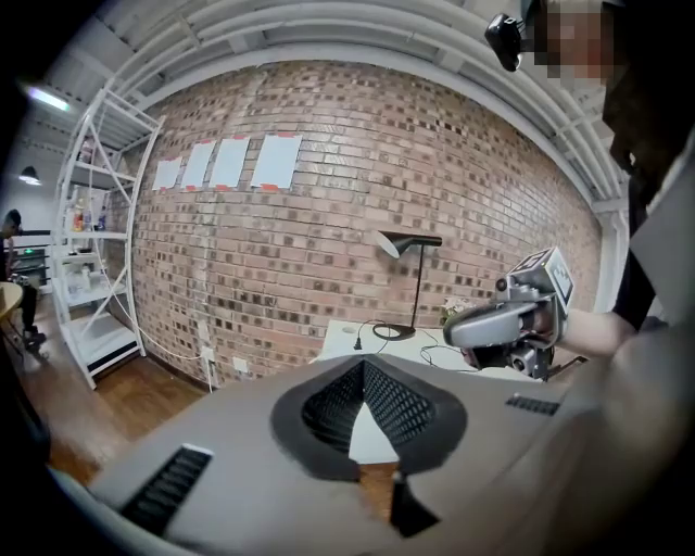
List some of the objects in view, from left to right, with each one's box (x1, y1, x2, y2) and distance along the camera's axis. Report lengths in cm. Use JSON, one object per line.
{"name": "white paper sheet", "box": [208, 136, 250, 190], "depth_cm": 63.6}
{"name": "white wall socket", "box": [232, 356, 250, 374], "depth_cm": 74.8}
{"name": "white paper sheet", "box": [251, 134, 302, 189], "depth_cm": 66.8}
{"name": "black desk lamp", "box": [372, 231, 442, 341], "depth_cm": 60.7}

